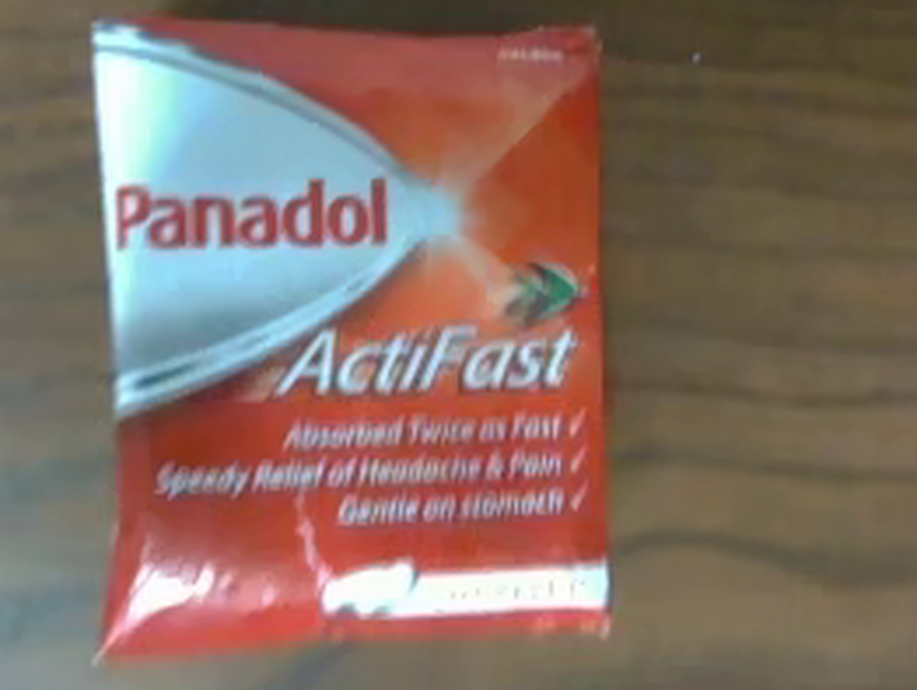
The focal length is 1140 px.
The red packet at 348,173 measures 0.066 metres across.
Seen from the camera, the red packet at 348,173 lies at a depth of 0.154 metres.
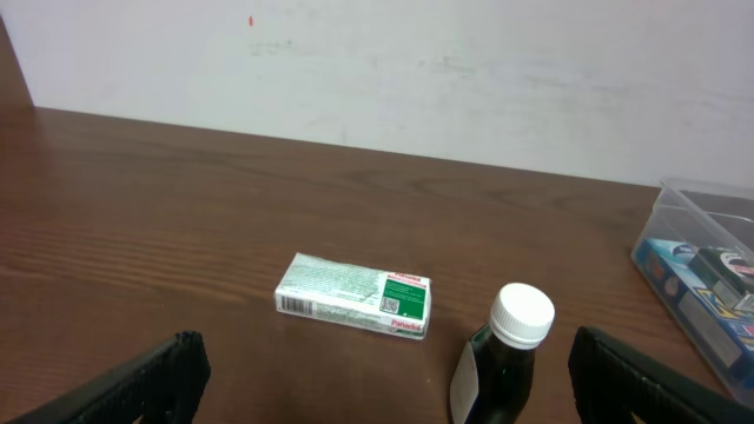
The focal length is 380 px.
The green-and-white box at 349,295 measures 0.049 metres across.
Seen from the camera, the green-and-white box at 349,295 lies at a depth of 0.303 metres.
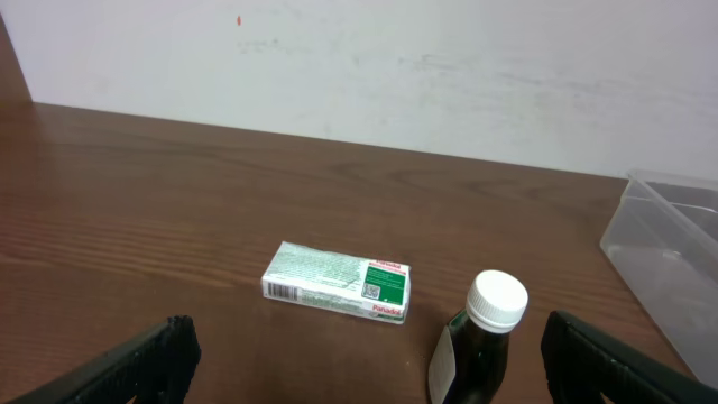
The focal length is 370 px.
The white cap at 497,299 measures 0.028 metres across.
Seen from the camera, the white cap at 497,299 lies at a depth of 0.195 metres.
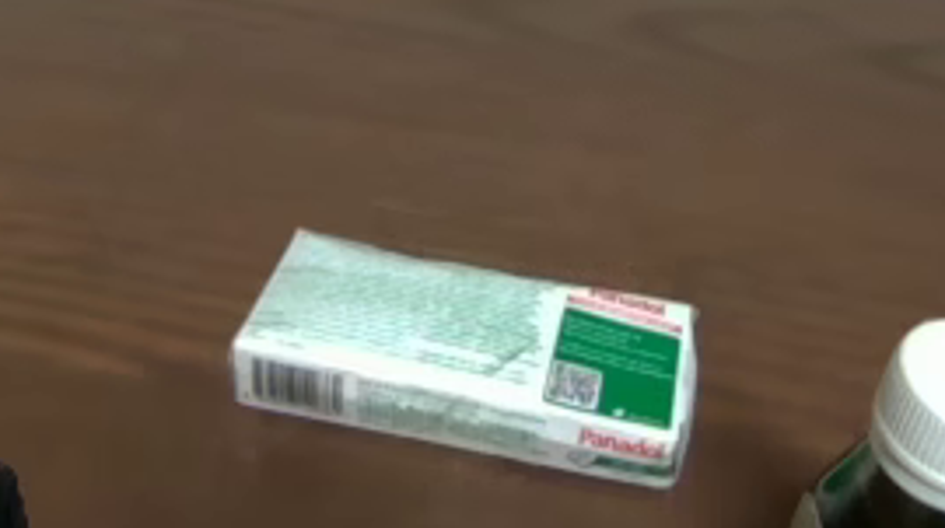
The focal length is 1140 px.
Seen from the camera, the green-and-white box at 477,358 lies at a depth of 0.304 metres.
